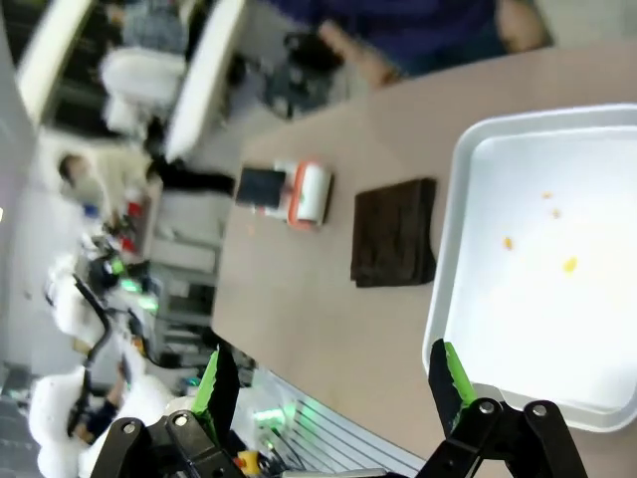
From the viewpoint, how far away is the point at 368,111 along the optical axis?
26.15 inches

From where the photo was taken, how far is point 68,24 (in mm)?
3045

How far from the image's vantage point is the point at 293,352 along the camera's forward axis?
2.352ft

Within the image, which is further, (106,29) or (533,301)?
(106,29)

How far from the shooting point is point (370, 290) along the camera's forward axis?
1.914 feet

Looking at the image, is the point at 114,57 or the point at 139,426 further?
the point at 114,57

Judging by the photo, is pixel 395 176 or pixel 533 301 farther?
pixel 395 176

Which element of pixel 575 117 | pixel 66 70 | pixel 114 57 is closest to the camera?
pixel 575 117

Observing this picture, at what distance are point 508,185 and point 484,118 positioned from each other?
0.375ft

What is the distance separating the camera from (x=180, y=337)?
2164 millimetres

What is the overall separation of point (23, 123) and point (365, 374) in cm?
480.6

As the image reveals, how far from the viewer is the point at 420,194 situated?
517 mm

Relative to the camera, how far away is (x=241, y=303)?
92.4cm

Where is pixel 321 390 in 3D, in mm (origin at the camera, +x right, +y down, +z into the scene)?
(-1, 263, 629)

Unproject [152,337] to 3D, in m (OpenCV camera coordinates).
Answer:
(-1.052, 0.556, 2.034)

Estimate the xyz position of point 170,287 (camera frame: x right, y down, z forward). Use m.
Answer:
(-0.965, 0.255, 2.161)

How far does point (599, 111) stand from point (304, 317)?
0.612m

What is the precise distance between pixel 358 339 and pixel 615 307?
395mm

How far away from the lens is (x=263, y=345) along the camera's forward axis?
0.809 meters

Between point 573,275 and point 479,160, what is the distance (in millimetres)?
205

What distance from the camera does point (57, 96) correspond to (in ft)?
11.708

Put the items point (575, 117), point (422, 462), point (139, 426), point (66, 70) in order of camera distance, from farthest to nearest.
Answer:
point (66, 70) → point (422, 462) → point (575, 117) → point (139, 426)

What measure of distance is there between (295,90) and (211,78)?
0.549 meters
